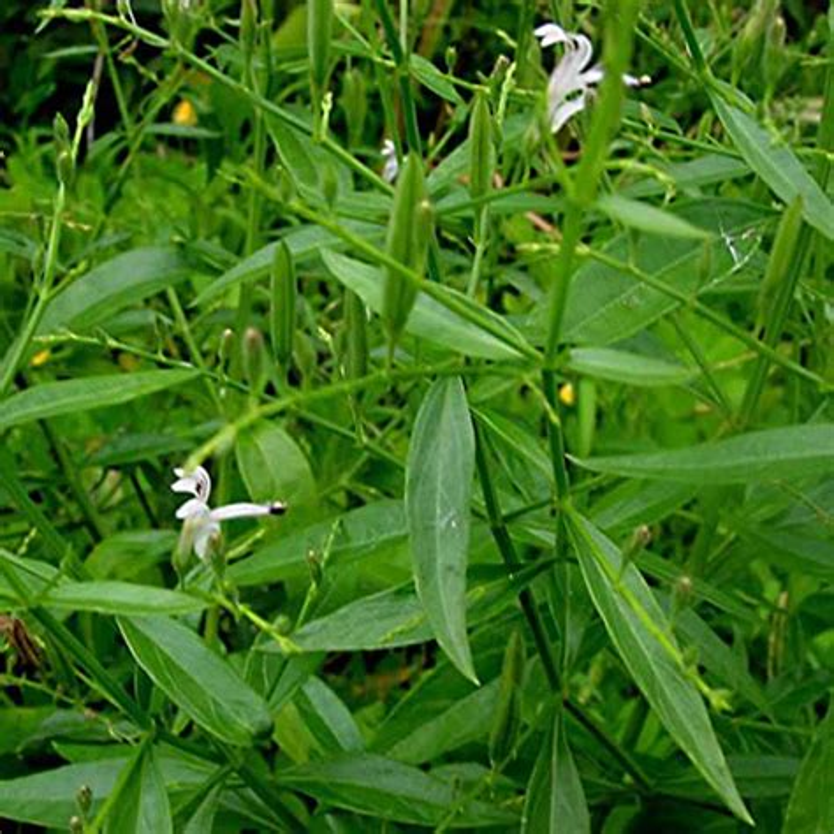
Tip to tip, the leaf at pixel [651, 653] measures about 0.039 m.
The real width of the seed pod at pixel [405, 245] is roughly 0.004 m.
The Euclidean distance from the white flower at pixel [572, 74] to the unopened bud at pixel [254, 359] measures 0.049 m.
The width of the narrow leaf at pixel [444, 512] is 0.007 m.
